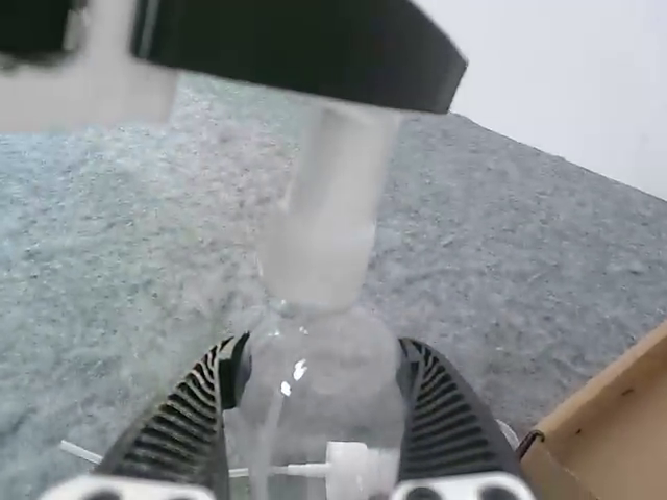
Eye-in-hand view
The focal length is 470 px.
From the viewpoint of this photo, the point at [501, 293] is 326 mm away.
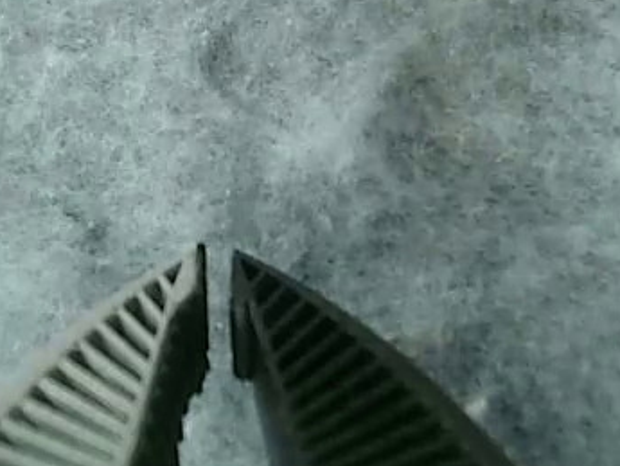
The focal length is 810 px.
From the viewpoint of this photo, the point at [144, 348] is 112 mm away.
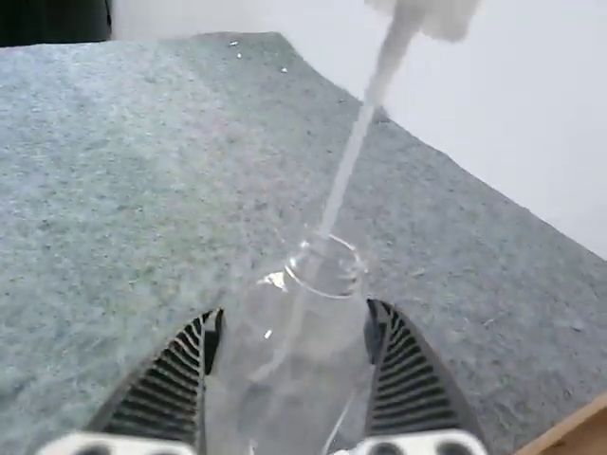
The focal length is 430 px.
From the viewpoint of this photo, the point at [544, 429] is 286 mm away.
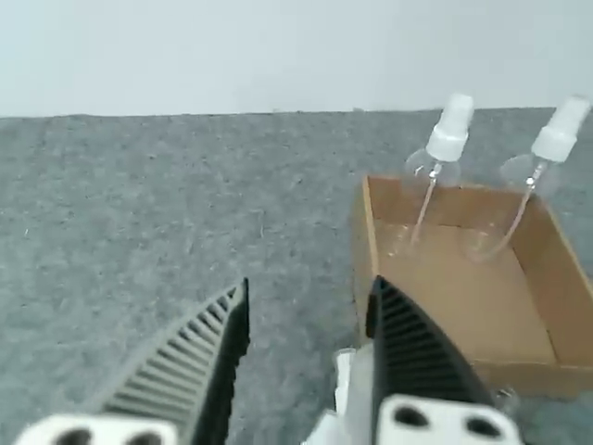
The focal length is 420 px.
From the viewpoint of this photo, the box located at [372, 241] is 326 mm away.
